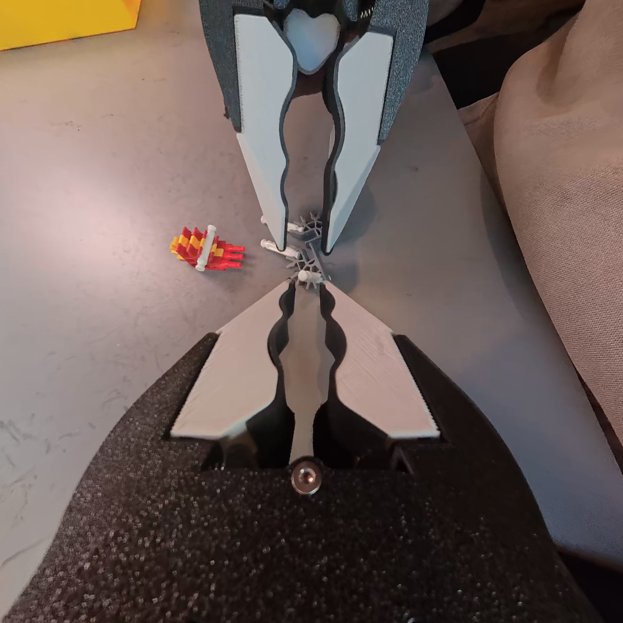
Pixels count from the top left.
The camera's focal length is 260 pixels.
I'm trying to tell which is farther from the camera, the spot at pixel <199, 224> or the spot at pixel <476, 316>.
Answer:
the spot at pixel <199, 224>
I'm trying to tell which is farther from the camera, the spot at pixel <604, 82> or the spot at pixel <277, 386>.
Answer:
the spot at pixel <604, 82>
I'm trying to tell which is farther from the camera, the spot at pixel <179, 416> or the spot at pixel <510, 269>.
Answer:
the spot at pixel <510, 269>
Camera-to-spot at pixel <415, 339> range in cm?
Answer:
around 16.1 cm
